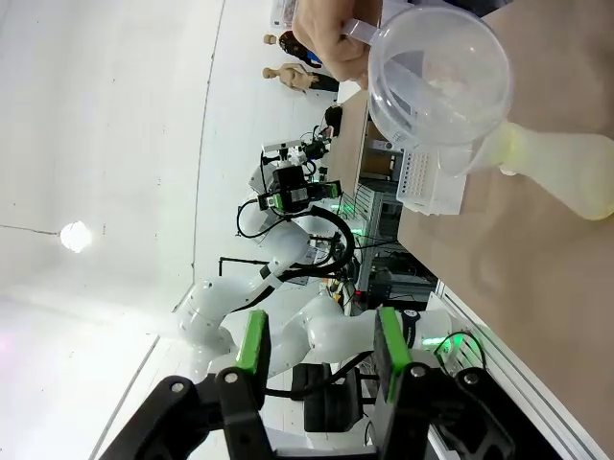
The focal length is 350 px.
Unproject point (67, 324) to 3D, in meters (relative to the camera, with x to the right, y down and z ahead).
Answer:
(-2.844, 1.070, 3.320)

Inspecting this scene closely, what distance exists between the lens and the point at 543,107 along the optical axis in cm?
42.4

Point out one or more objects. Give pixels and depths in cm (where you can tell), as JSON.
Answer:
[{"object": "beaker", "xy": [441, 78]}, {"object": "flask", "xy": [555, 168], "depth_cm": 27.5}]

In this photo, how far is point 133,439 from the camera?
73 millimetres

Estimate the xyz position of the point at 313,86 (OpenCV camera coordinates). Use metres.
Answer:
(0.068, -2.038, 4.524)

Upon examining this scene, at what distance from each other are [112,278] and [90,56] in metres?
3.437

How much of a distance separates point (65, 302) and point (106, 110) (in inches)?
109.81

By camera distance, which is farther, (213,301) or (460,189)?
(213,301)

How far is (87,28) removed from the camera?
387.7 centimetres

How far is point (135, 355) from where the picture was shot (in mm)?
3212

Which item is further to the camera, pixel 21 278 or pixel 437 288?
pixel 21 278

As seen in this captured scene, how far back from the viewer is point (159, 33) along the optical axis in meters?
4.142

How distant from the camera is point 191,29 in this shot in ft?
13.776

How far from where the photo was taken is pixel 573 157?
272mm

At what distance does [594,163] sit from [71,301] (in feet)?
16.362

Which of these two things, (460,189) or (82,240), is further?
(82,240)

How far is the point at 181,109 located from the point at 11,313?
3.606m

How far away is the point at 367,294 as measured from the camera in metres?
1.978
